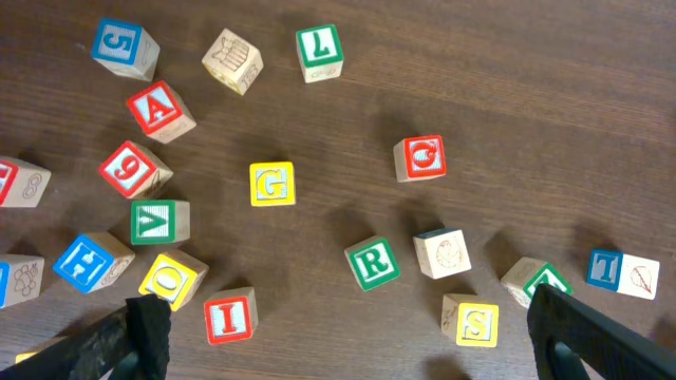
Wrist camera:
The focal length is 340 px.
[request] how far is it the surface at [564, 141] to the surface at [217, 59]
Use inches. No need to be exact. Tell me briefly.
[reply] Straight line: 12 inches.
[request] Tell me if the surface at [354, 298] is beyond 22 inches from the camera.
[reply] no
[request] what's the gap in depth from the surface at [217, 59] to the surface at [564, 141]
Use inches. No need to be exact. Tell me briefly.
[reply] About 2 inches further away.
[request] Compute the depth of the surface at [33, 133] in camera coordinates. Use inches. No need to be exact. Tell me briefly.
[reply] Depth: 10 inches.
[request] Find the distance between the surface at [354, 298] and the surface at [166, 277]. Use inches. No need to be exact. Tell me briefly.
[reply] Straight line: 5 inches.
[request] What's the distance to the surface at [205, 135] from the camera position? Use inches. No need to be exact. Tell me briefly.
[reply] Approximately 11 inches.
[request] What's the camera depth reading for the surface at [166, 277]? Use inches. No need to be exact. Tell me briefly.
[reply] 9 inches.
[request] the depth at the surface at [657, 171]? Use inches. No need to be exact. Tell me briefly.
[reply] It's roughly 12 inches from the lens.
